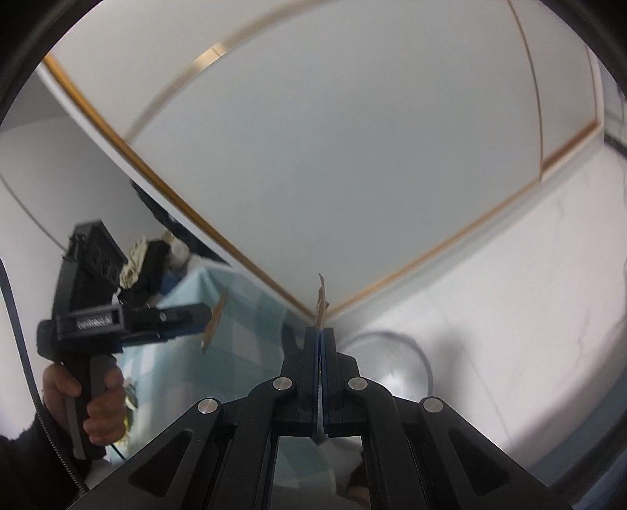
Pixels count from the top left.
Measured from the camera, is the spot at x=301, y=432 farther than the spot at x=430, y=280?
No

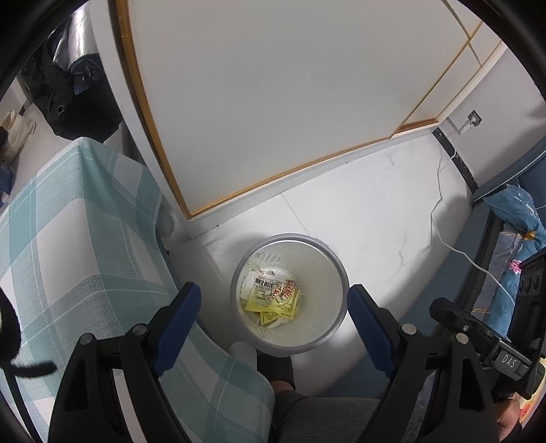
Measured from the camera, is the spot at x=147, y=290 farther than the spot at x=233, y=176?
No

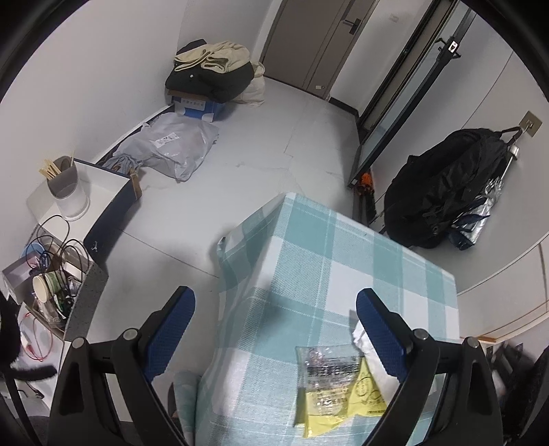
Measured from the camera, is the spot at x=137, y=98 farther than the spot at x=413, y=187?
Yes

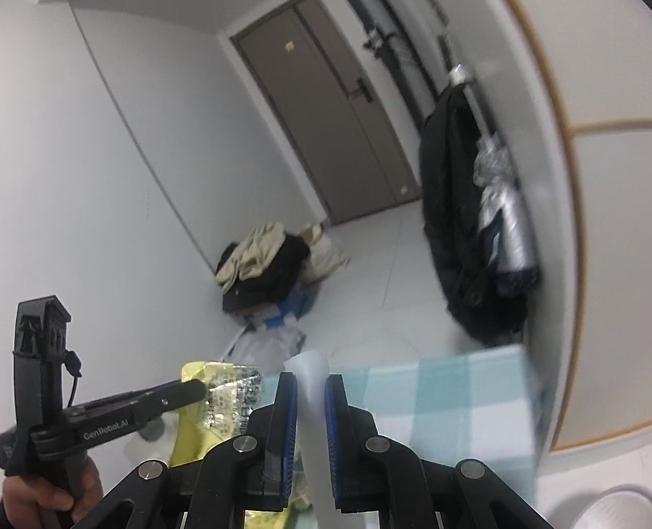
Measured from the camera, is the spot at x=411, y=384 farther than the spot at x=327, y=218?
No

